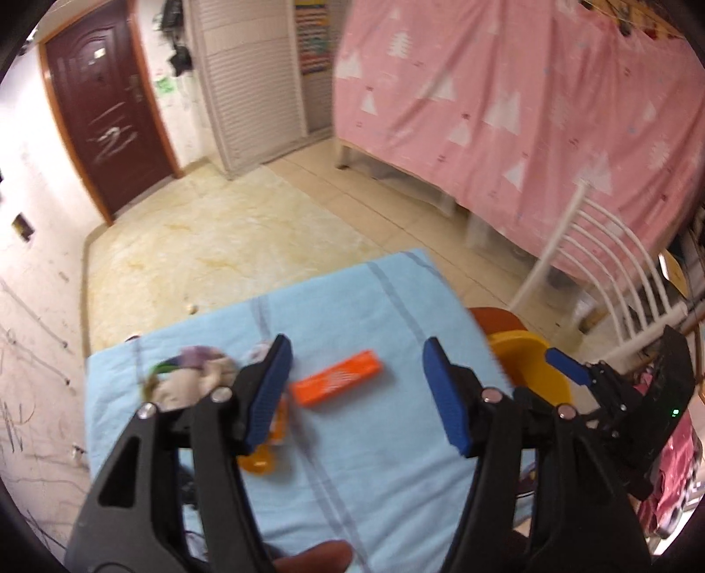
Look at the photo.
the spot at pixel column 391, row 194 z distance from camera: 174 centimetres.
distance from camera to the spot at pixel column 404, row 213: 162 centimetres.
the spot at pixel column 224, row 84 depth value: 137 centimetres.
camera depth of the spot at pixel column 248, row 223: 160 centimetres.
